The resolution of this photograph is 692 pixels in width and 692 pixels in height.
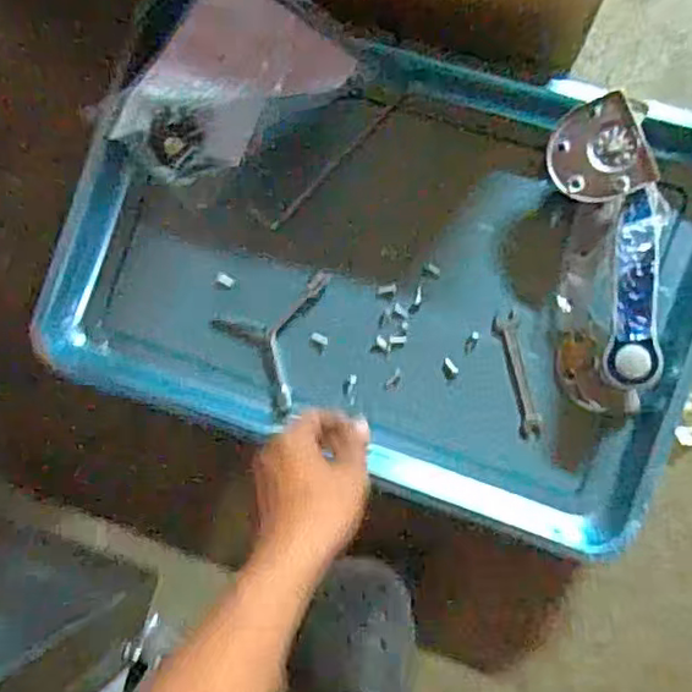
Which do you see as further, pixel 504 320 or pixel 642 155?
pixel 504 320

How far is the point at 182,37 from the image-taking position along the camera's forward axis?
2.233 ft

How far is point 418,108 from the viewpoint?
2.227 feet

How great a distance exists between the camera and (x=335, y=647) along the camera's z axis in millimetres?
681

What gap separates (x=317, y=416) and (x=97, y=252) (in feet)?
1.07

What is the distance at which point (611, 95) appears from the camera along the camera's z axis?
0.64m

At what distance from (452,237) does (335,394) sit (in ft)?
0.59

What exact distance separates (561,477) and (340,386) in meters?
0.22

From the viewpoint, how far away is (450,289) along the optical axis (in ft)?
2.29

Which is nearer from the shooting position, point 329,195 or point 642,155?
point 642,155

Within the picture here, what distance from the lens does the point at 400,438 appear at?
2.288 feet

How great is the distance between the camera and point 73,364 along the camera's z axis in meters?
0.70

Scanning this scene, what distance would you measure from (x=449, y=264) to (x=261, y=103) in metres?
0.23

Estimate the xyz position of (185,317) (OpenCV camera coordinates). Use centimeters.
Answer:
(-15.8, -2.8, 72.3)

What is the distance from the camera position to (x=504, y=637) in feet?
2.37

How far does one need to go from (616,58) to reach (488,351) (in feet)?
1.03

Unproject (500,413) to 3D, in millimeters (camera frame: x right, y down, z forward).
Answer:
(142, 63, 689)

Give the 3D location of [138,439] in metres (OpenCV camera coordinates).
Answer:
(-0.212, 0.096, 0.743)

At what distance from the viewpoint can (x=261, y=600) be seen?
405 millimetres

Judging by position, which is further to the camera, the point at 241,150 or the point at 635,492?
the point at 241,150

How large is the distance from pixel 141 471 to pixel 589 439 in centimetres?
43.3
